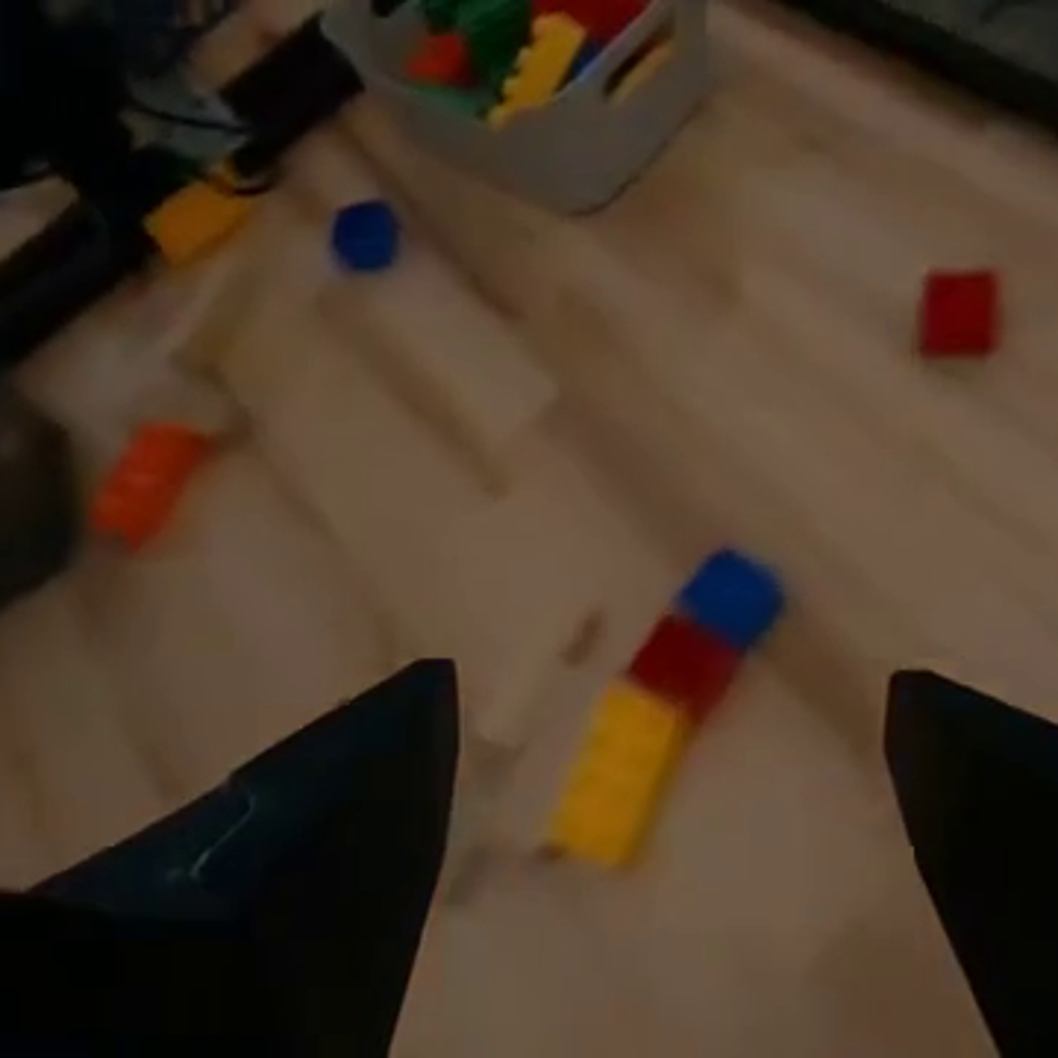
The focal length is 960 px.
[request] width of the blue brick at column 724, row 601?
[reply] 3.6 cm.
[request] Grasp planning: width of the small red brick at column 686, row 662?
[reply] 3.6 cm.
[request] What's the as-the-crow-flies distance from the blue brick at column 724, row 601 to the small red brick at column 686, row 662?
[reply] 2.9 cm.
